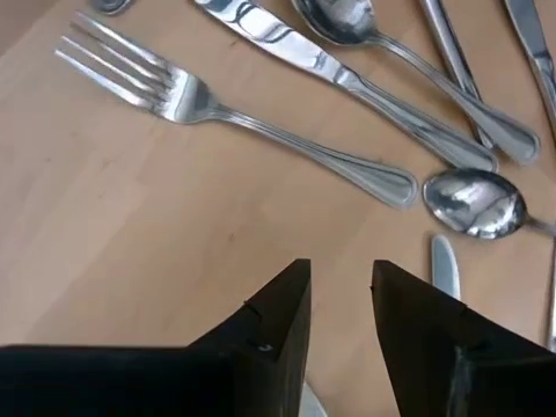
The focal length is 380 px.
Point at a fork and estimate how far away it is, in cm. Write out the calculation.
Location: (159, 87)
Opposite edges: (63, 37), (408, 206)
Size in the image = sqrt((408 - 63)^2 + (206 - 37)^2) = 384 px
True size: about 20.1 cm
Depth = focal length * true size / size in the image = 380 * 20.1 / 384 = 19.9 cm
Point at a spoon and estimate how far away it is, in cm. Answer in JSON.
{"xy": [473, 198], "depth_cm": 21.8}
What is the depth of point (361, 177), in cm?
21.2
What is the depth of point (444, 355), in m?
0.061
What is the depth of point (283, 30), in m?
0.200
